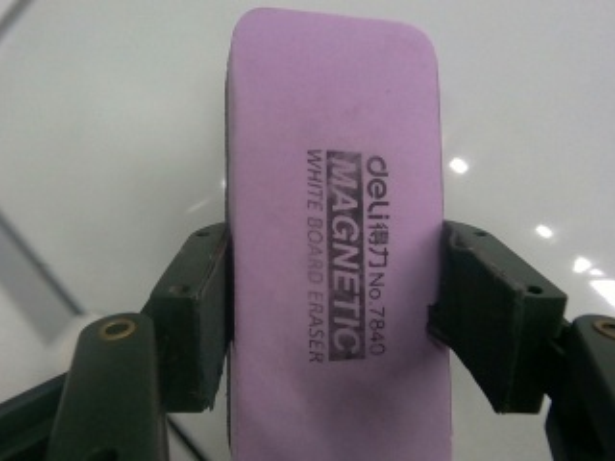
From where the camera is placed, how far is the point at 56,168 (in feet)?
0.487

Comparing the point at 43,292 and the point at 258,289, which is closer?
the point at 258,289

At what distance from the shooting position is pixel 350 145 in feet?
0.304

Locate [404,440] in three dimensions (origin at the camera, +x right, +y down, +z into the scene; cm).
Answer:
(2.1, 4.6, 9.1)

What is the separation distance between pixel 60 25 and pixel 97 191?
6.8 cm

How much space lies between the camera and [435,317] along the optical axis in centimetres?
9.5

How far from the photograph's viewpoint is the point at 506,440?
0.535ft

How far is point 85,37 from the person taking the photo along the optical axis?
15.3 cm

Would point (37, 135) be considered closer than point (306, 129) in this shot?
No

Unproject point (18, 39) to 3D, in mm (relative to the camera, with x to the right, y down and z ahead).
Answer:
(-112, -74, 159)

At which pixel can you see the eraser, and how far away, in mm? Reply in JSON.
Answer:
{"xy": [329, 239], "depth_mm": 89}

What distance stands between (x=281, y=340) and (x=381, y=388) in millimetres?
25

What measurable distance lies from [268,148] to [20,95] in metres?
0.124

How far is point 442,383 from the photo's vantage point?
0.310 feet

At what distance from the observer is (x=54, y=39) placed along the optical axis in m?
0.156

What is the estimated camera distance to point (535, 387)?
0.072m

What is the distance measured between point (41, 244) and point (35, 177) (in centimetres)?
2.5
